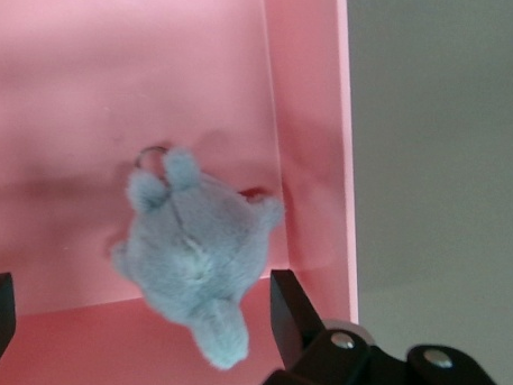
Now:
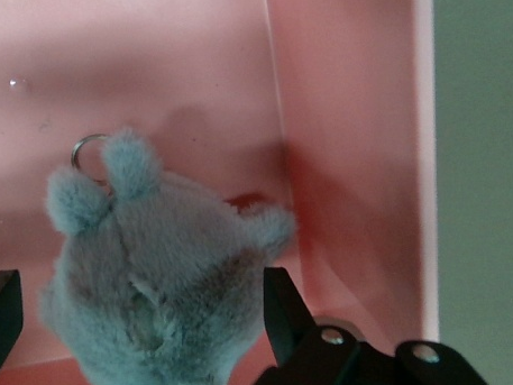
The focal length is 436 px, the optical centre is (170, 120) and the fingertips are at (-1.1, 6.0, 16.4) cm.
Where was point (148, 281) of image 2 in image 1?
[195, 240]
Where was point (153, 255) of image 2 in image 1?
[197, 224]
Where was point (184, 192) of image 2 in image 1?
[214, 187]
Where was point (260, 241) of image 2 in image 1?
[261, 219]
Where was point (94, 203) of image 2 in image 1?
[159, 192]
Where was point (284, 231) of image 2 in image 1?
[276, 213]
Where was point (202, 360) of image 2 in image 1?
[226, 287]
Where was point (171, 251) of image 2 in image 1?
[208, 223]
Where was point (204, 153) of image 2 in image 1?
[225, 160]
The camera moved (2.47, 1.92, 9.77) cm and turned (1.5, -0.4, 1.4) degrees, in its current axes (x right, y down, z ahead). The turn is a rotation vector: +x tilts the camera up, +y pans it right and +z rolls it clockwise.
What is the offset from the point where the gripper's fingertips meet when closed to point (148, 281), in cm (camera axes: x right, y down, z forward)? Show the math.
In image 1: (195, 240)
Lens distortion: small
With the camera's turn undone = (195, 240) rotated by (-1.5, 0.4, -1.4) degrees = (201, 252)
Parallax in x = 201 - 148 = 53 px
Pixels from centre = 201 - 170 = 31 px
Depth = (focal length * move right - pixels from centre * move ahead) / parallax = (436 * 2.47 - 31 * 9.77) / 53 = (1076.92 - 302.87) / 53 = 774.05 / 53 = 14.6 cm
Right of the camera = (x - centre x) * depth / focal length = (148 - 170) * 14.6 / 436 = -0.7 cm
Down from the camera = (y - centre y) * depth / focal length = (281 - 120) * 14.6 / 436 = 5.4 cm
From the fingertips = (right, down, depth) - fingertips = (-0.7, 5.4, 14.6) - (-1.1, 6.0, 16.4) = (0.4, -0.6, -1.8) cm
Would the fingertips close on that exact spot? yes
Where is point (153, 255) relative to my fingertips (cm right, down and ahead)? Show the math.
In image 1: (197, 224)
Lens distortion: small
With the camera's turn undone = (197, 224) rotated by (-1.5, 0.4, -1.4) degrees = (203, 235)
Parallax in x = 203 - 153 = 50 px
Pixels from centre = 203 - 170 = 33 px
Depth = (focal length * move right - pixels from centre * move ahead) / parallax = (436 * 2.47 - 33 * 9.77) / 50 = (1076.92 - 322.41) / 50 = 754.51 / 50 = 15.1 cm
Right of the camera = (x - centre x) * depth / focal length = (153 - 170) * 15.1 / 436 = -0.6 cm
Down from the camera = (y - centre y) * depth / focal length = (255 - 120) * 15.1 / 436 = 4.7 cm
From the fingertips = (right, down, depth) - fingertips = (-0.6, 4.7, 15.1) - (-1.1, 6.0, 16.4) = (0.5, -1.3, -1.3) cm
Would the fingertips close on that exact spot? maybe
